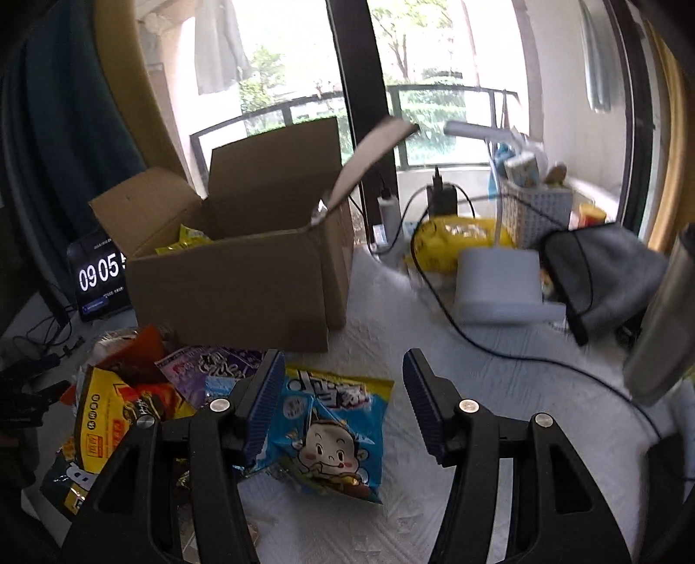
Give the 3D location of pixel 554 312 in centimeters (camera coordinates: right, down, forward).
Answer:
(17.4, 2.3, 17.0)

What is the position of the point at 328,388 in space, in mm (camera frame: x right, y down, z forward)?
(-12, 83, 200)

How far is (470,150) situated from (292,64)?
144.2 centimetres

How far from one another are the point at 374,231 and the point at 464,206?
6.01 inches

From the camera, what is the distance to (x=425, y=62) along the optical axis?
4.411 ft

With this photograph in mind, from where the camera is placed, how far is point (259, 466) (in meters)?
0.154

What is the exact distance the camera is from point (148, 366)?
22.5cm

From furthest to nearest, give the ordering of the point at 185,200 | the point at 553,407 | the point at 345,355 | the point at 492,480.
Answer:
the point at 185,200
the point at 345,355
the point at 553,407
the point at 492,480

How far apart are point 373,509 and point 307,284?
0.192 metres

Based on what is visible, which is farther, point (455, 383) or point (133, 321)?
point (133, 321)

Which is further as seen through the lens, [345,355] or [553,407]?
[345,355]

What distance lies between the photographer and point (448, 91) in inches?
57.00

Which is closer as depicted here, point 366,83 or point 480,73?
point 366,83

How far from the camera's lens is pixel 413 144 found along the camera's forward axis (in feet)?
5.597

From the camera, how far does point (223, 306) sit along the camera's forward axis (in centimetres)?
24.9

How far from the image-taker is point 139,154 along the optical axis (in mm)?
327

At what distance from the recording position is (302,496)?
0.512 feet

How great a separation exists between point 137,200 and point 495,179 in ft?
1.715

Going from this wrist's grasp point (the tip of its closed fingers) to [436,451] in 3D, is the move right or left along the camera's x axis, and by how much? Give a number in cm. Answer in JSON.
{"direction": "right", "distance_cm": 2.8}

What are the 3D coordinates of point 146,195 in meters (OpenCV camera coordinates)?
(-0.321, -0.144, 0.332)

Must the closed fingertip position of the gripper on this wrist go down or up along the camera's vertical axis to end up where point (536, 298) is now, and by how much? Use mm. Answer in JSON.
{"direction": "up", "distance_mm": 24}

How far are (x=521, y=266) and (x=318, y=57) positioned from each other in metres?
1.889

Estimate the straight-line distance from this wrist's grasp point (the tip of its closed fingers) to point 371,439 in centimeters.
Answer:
8.5

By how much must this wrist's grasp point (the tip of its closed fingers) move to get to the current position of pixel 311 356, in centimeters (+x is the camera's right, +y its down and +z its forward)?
(-3.4, 3.9, 14.2)

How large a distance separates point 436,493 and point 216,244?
282 millimetres

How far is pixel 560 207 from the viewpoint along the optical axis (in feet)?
0.837

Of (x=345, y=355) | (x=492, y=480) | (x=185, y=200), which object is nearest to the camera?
(x=492, y=480)
